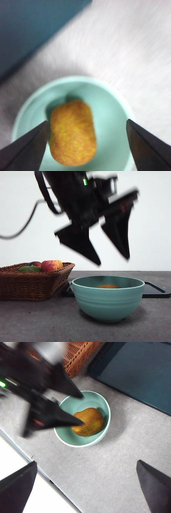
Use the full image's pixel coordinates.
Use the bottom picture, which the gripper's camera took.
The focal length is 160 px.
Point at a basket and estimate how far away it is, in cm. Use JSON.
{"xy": [77, 352], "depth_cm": 36.4}
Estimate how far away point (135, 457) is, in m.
0.313
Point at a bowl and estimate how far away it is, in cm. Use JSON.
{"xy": [63, 440], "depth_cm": 32.3}
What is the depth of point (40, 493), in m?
0.348
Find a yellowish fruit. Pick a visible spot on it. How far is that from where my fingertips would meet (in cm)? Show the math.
Where the fingertips would meet: pixel (88, 465), depth ≈ 12.3 cm
Yellowish fruit: pixel (89, 420), depth ≈ 31.9 cm
Forward = object depth - fingertip depth = 31.9 - 12.3 = 19.6 cm
Right of the fingertips ≈ 0.4 cm
Down from the fingertips ≈ -4.2 cm
Distance = sqrt(forward^2 + right^2 + down^2) = sqrt(19.6^2 + 0.4^2 + (-4.2)^2) = 20.0 cm
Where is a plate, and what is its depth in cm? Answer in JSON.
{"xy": [148, 374], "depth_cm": 35.9}
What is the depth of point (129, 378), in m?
0.369
